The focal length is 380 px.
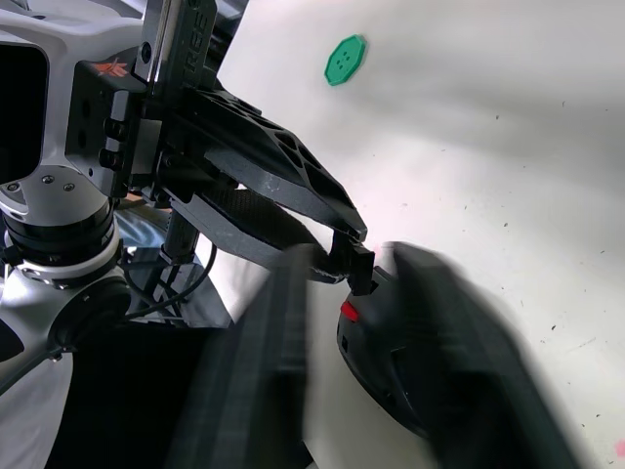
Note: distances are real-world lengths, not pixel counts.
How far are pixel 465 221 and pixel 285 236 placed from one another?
0.126 metres

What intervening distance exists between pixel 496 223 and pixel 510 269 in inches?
0.98

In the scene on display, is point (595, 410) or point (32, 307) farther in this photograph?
point (32, 307)

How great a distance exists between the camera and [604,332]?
0.480ft

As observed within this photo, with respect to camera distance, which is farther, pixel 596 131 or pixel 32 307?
pixel 32 307

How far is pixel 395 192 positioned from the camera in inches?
9.78

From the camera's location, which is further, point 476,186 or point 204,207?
point 476,186

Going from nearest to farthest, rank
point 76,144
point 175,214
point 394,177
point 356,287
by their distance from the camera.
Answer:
point 356,287 → point 76,144 → point 175,214 → point 394,177

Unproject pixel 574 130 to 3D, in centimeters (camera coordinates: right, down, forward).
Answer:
(12.4, -4.6, 17.5)

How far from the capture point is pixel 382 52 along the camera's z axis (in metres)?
0.301

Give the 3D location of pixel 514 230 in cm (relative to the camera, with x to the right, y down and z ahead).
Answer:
(10.0, 0.0, 18.4)

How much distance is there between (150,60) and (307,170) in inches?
2.44

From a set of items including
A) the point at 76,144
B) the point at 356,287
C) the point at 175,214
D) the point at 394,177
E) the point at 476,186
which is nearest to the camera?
the point at 356,287

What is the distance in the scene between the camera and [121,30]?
13.0 cm

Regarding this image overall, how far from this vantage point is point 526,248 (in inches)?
6.96

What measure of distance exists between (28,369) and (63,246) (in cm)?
11.3

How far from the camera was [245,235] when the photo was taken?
117 millimetres

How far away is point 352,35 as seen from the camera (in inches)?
12.95

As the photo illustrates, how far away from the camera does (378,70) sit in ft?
0.975

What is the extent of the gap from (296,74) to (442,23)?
177 millimetres

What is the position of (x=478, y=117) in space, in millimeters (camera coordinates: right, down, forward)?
(97, -64, 217)

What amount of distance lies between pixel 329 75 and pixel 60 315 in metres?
0.290

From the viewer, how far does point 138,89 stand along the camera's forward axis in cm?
11.5
